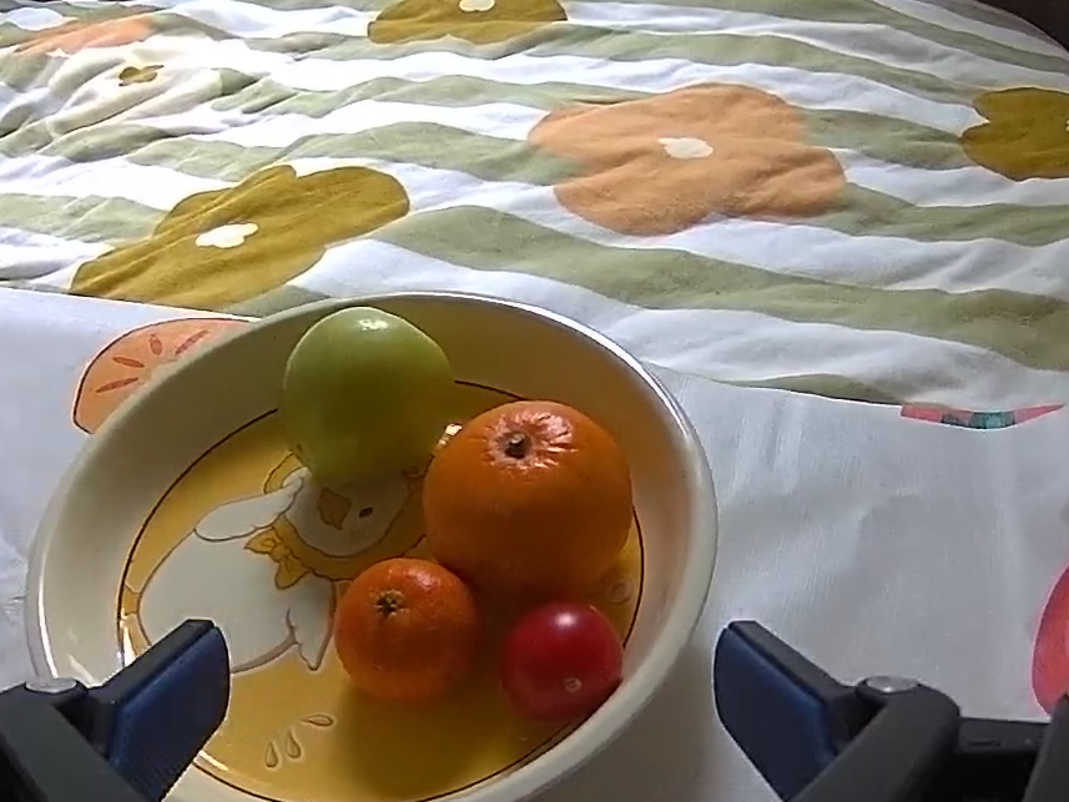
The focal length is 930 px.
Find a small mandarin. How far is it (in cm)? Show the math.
Pixel: (409, 625)
Opposite edges: (334, 632), (484, 632)
Size in pixels = 484 − 334 = 150 px
Physical size ≈ 3.8 cm
Depth = focal length × physical size / size in pixels = 930 × 3.8 / 150 = 23.6 cm
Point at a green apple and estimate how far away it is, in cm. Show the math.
Pixel: (368, 394)
Opposite edges: (329, 488), (396, 316)
Size in pixels = √((396 − 329)² + (488 − 316)²) = 185 px
Physical size ≈ 5.7 cm
Depth = focal length × physical size / size in pixels = 930 × 5.7 / 185 = 28.7 cm
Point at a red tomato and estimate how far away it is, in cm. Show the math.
Pixel: (561, 660)
Opposite edges: (513, 707), (604, 616)
Size in pixels = √((604 − 513)² + (707 − 616)²) = 129 px
Physical size ≈ 3.1 cm
Depth = focal length × physical size / size in pixels = 930 × 3.1 / 129 = 22.3 cm
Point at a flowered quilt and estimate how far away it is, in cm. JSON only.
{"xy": [578, 149], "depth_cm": 80.0}
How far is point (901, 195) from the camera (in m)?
0.704
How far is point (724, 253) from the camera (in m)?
0.678
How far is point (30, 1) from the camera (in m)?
1.429
